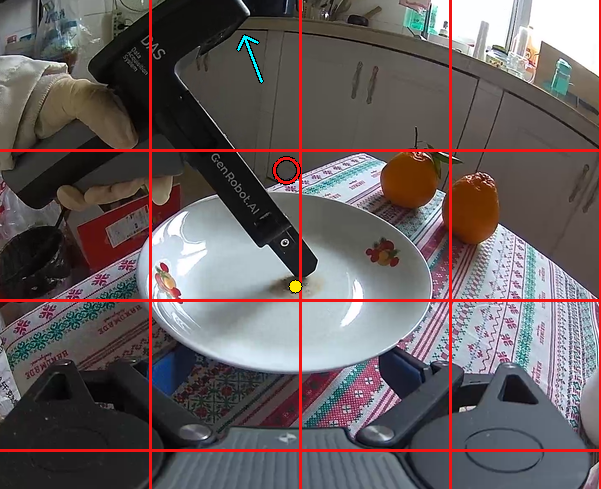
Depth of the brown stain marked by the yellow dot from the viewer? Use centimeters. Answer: 17.9 cm.
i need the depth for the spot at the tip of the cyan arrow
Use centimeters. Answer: 112.2 cm.
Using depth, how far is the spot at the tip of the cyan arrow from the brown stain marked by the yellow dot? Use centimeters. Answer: 135.1 cm.
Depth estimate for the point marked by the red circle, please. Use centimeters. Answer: 136.3 cm.
